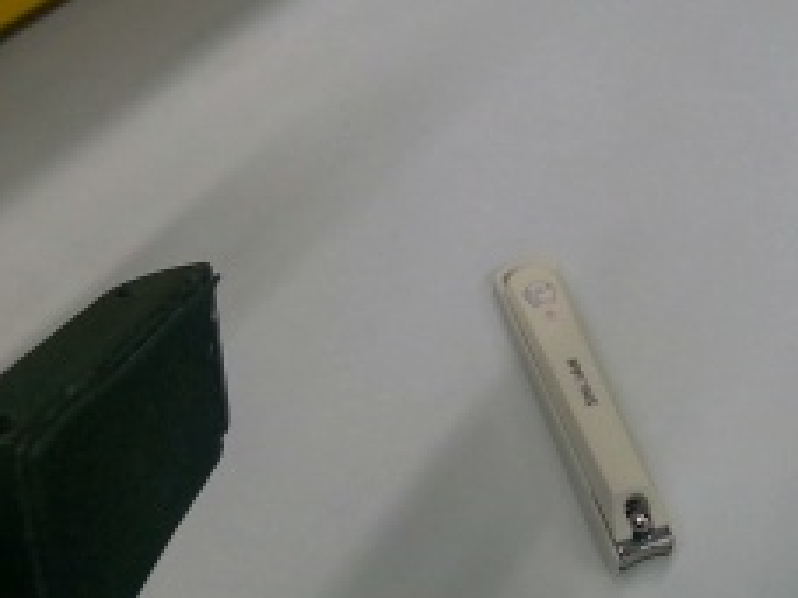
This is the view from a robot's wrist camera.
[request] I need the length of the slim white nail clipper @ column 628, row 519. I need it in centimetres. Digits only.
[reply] 6.9
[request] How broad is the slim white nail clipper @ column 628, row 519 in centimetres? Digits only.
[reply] 1.3
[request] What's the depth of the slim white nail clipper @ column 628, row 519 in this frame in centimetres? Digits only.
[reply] 14.3
